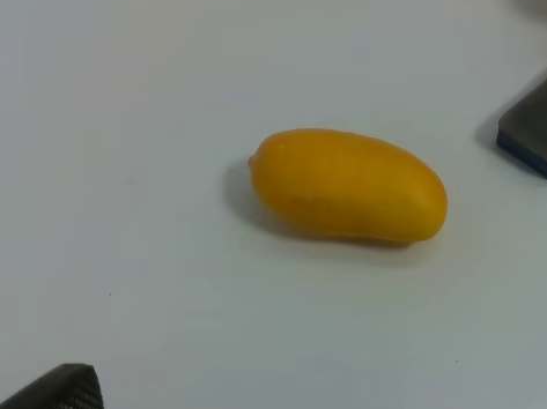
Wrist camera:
Width-wise, the mango comes in at 5 cm.
Measured from the camera, the mango is 29 cm away.
The estimated length of the mango is 9 cm.
